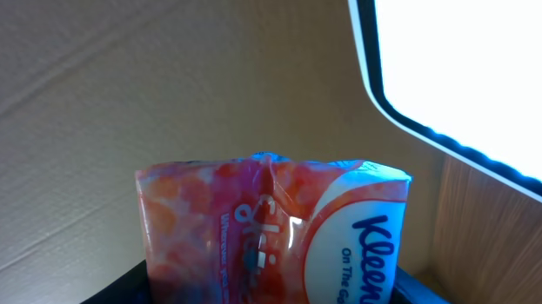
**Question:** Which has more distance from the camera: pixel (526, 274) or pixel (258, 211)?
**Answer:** Pixel (526, 274).

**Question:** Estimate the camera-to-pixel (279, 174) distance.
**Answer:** 6.9 cm.

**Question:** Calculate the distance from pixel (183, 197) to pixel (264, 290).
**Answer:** 3.1 cm.

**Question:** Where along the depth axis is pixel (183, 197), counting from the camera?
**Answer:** 6.6 cm.

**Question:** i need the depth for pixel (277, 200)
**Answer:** 6.9 cm.

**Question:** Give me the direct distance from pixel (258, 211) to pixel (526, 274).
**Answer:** 34.0 cm.

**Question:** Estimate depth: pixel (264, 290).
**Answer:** 7.0 cm.

